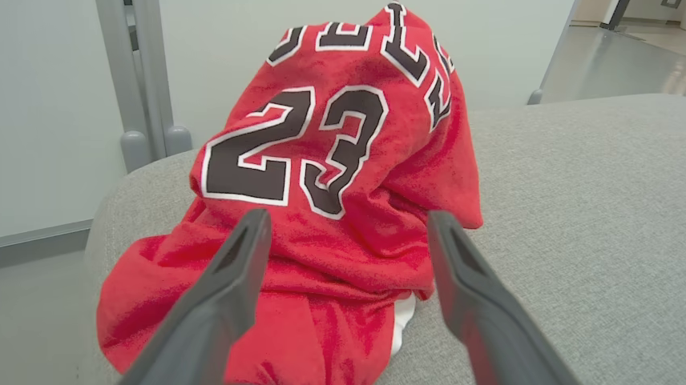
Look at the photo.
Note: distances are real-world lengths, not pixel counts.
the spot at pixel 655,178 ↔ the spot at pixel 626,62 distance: 248.3 cm
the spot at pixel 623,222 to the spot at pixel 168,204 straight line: 36.2 cm
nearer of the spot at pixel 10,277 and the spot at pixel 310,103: The spot at pixel 310,103
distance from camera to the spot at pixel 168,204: 29.1 cm
